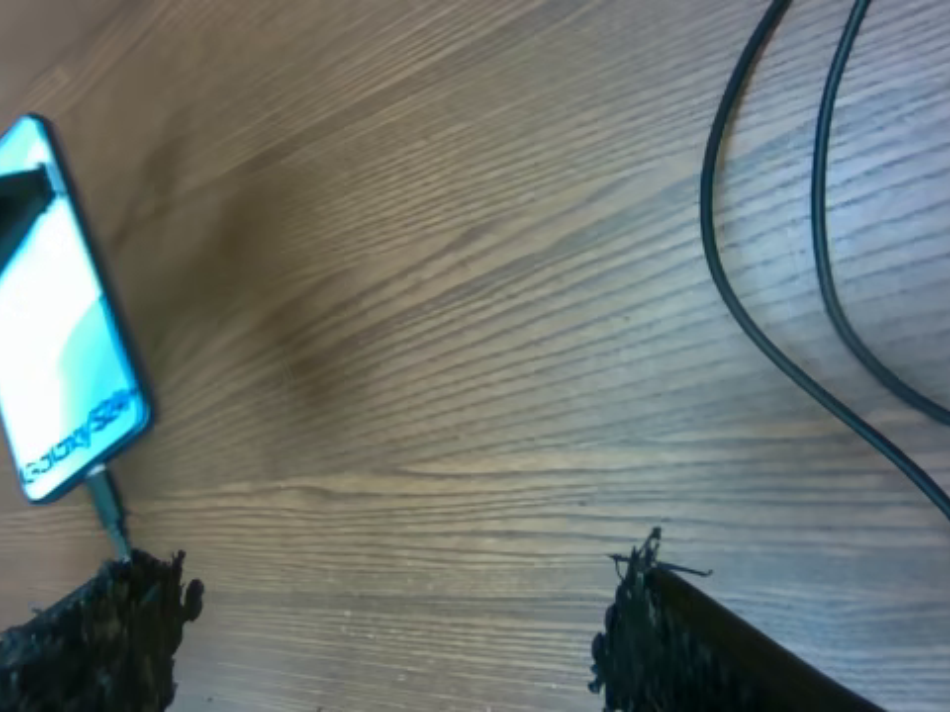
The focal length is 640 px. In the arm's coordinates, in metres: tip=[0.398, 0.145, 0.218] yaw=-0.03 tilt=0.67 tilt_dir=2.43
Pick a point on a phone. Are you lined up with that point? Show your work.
Phone: at (72, 396)
Spot straight below the gripper: (668, 420)
Error right in the image ≈ -0.169 m
Error up in the image ≈ 0.015 m
Image right, in the arm's axes = (cos(yaw), sin(yaw)) = (cos(-0.03), sin(-0.03)) = (1.000, -0.030)
Image up, in the arm's axes = (-sin(yaw), cos(yaw)) = (0.030, 1.000)
Move = error right × image right + error up × image up = -0.169 × (1.000, -0.030) + 0.015 × (0.030, 1.000) = (-0.169, 0.020) m
New position = tip + move = (0.398, 0.145) + (-0.169, 0.020) = (0.229, 0.165) m
Length of the move = √((-0.169)² + 0.020²) = 0.170 m
Lined up (within 0.02 m)? 0.170 ≥ 0.02, so no
